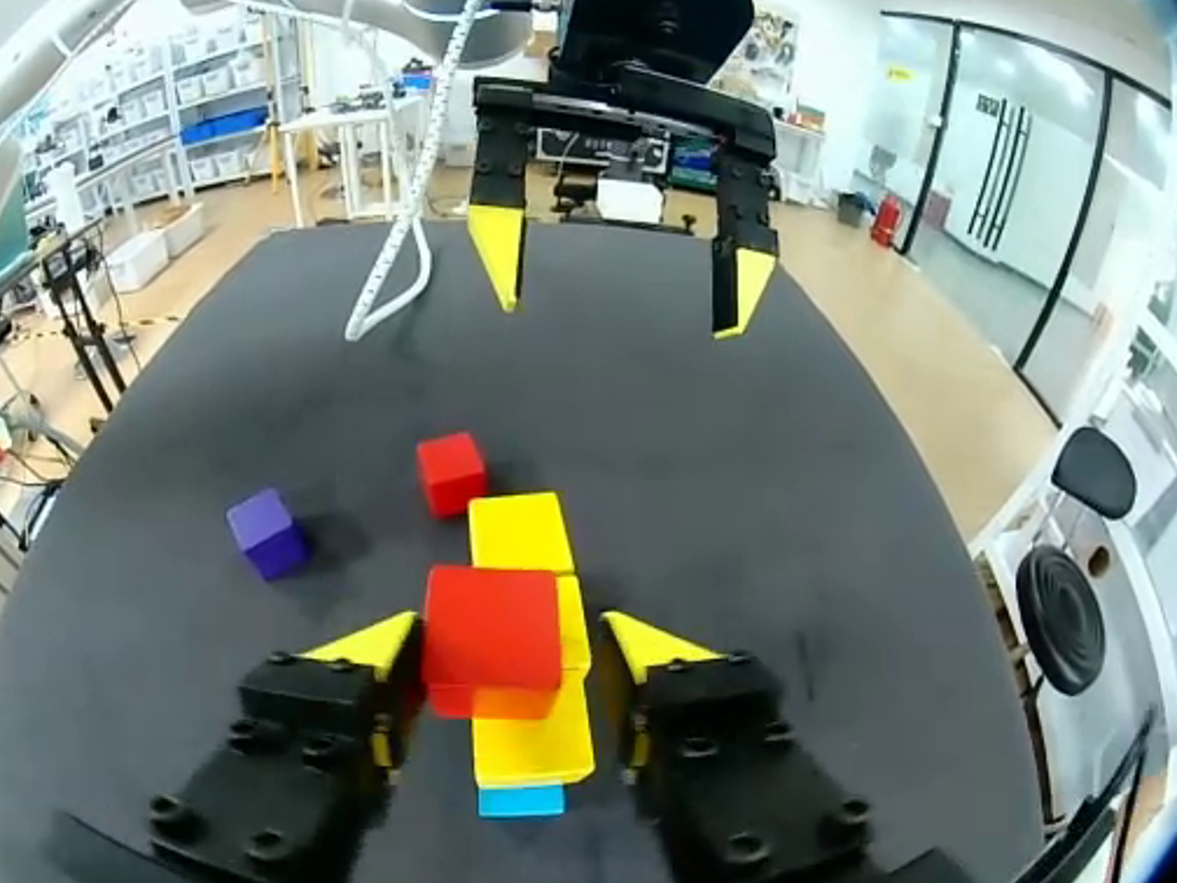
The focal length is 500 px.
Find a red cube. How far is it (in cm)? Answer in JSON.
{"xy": [454, 475], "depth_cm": 24.8}
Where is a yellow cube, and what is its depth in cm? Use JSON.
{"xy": [517, 529], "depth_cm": 15.6}
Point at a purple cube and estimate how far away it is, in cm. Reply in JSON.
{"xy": [267, 533], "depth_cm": 21.4}
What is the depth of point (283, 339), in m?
0.376
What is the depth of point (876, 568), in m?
0.242
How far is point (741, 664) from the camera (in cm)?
7.8
